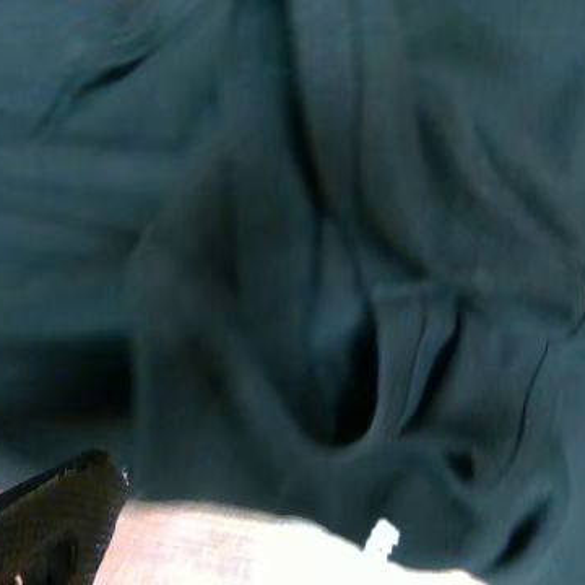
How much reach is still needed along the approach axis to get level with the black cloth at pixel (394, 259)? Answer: 4.1 in
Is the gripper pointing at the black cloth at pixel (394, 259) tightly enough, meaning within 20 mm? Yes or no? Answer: Yes
